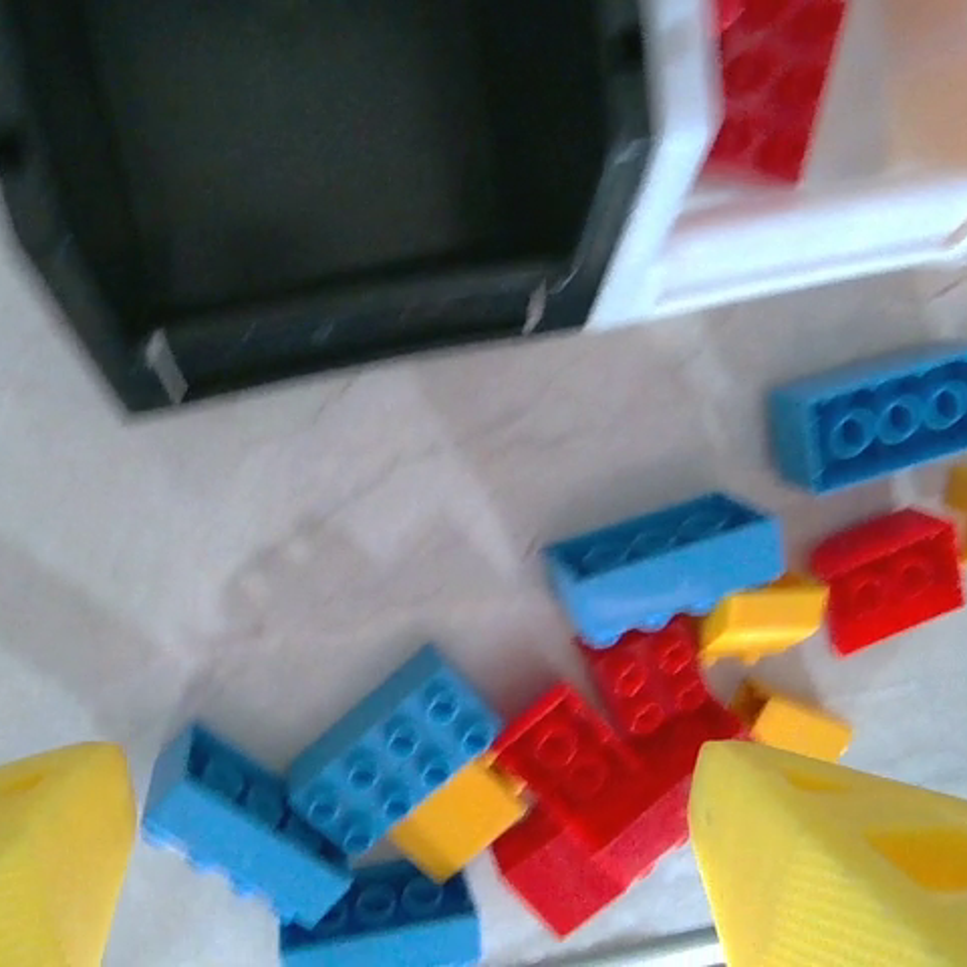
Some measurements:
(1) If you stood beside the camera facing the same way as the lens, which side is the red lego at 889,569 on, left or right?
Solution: right
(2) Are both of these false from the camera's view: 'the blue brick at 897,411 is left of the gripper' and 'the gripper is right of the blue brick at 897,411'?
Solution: yes
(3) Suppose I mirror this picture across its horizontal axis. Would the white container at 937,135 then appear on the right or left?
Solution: right
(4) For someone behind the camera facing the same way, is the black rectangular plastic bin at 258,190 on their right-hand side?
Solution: no
